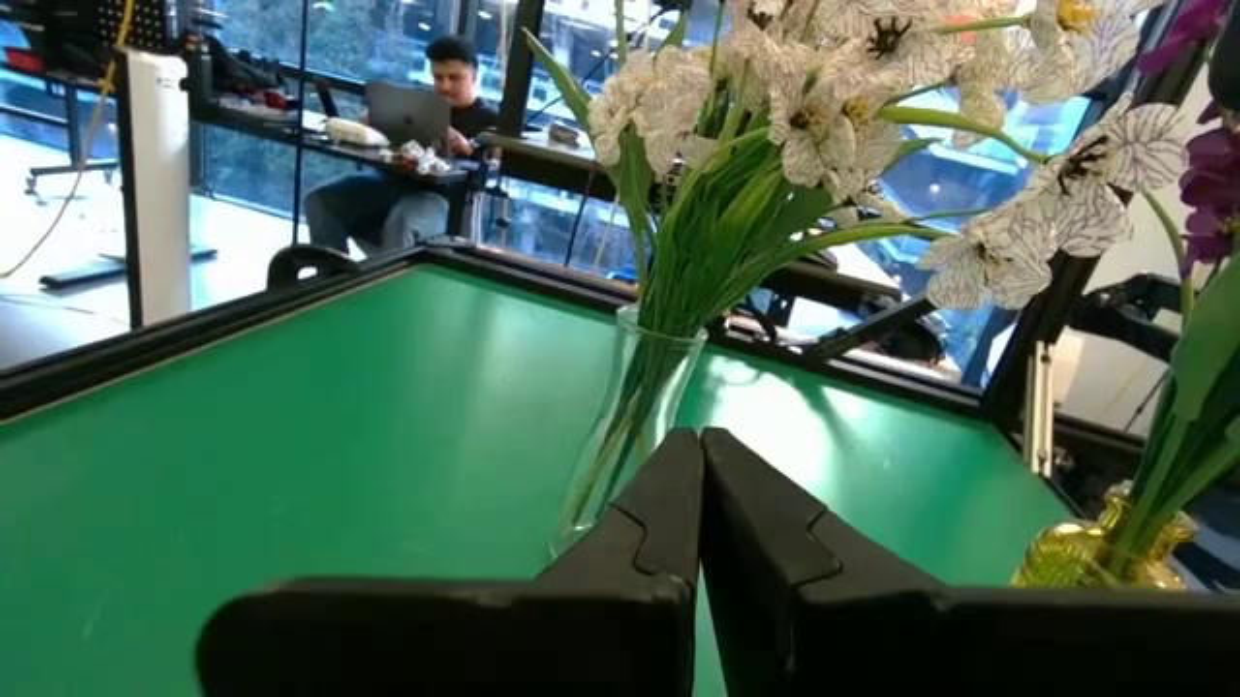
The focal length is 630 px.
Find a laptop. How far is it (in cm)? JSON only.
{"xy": [411, 115], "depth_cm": 231.9}
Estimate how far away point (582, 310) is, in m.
0.780
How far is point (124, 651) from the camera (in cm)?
25.2
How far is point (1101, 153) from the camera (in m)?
0.124
